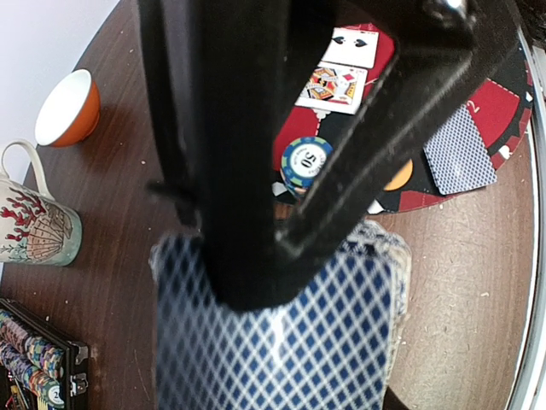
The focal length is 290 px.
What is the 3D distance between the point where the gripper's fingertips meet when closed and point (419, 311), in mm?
159

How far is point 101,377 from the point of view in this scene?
243mm

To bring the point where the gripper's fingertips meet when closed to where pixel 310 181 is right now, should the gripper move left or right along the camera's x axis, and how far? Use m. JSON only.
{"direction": "right", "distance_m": 0.019}

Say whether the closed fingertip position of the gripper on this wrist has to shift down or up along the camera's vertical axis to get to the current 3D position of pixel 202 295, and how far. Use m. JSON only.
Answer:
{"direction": "up", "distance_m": 0.036}

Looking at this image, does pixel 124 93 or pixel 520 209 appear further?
pixel 124 93

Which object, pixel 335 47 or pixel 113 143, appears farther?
pixel 113 143

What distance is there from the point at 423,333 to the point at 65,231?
0.374 metres

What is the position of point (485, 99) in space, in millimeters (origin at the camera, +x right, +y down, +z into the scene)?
(212, -118, 230)

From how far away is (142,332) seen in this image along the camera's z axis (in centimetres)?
24.7

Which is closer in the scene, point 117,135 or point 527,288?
point 527,288

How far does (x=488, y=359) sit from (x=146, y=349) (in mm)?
317

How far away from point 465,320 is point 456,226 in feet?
0.263

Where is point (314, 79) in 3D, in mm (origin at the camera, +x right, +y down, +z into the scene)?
(34, -136, 269)

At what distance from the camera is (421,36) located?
0.041 metres

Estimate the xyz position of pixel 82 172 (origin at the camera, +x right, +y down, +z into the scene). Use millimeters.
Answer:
(-264, -54, 316)

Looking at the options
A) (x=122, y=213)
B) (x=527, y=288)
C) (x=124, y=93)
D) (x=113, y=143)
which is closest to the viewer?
(x=527, y=288)

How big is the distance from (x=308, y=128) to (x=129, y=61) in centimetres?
31.3

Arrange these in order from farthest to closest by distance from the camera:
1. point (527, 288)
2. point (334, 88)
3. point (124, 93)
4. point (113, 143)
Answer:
point (124, 93) > point (113, 143) > point (334, 88) > point (527, 288)

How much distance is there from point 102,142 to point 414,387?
437mm

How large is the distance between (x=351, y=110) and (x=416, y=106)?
0.228 metres

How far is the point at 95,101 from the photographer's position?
0.975ft

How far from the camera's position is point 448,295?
0.663 feet

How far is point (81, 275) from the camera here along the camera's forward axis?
0.278 meters

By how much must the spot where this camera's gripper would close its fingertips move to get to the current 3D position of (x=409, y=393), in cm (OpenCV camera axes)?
(10.4, 9.5, 9.5)

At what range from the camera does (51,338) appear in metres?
0.236

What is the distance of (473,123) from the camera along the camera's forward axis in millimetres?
217

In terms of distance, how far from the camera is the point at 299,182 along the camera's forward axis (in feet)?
0.662
